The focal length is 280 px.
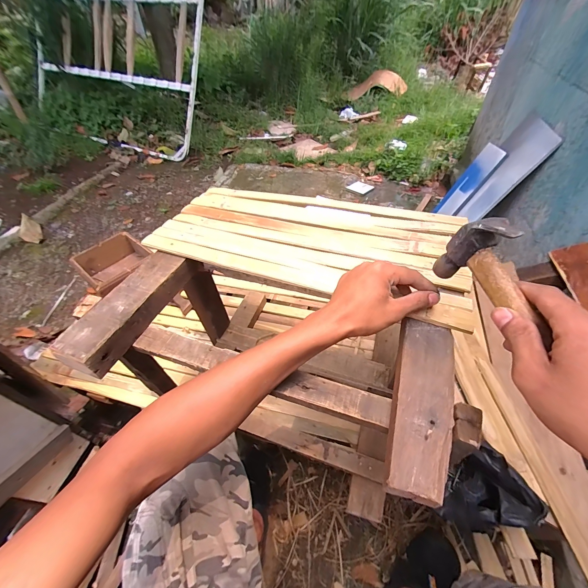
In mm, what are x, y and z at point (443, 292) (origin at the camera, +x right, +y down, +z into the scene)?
(201, -3, 370)

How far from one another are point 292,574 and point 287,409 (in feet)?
1.455

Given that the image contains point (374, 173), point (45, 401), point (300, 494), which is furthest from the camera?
point (374, 173)

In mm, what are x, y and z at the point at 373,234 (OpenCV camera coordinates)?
(132, -99, 457)

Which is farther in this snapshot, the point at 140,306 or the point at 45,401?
the point at 45,401

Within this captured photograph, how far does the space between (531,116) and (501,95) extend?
1.509 ft

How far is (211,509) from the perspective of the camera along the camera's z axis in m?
0.420

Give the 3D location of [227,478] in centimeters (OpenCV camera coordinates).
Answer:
(-11.1, 30.9, 46.1)

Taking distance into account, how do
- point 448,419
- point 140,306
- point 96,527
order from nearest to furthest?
point 96,527
point 448,419
point 140,306

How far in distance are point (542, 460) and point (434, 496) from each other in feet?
1.488

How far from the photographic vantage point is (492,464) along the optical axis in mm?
449

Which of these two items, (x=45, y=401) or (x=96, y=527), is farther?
(x=45, y=401)

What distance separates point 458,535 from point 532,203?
1.126 meters

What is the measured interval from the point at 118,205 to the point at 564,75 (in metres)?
2.482

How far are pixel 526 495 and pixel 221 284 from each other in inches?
33.55

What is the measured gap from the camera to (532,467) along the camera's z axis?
503 millimetres

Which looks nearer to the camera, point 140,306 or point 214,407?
point 214,407

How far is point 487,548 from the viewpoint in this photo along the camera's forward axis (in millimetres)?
711

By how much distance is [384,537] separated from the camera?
723 mm

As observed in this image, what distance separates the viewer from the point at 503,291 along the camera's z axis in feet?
0.771

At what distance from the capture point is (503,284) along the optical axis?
0.772 ft

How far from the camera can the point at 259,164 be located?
2.288 metres

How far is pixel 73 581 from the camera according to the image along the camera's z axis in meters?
0.197
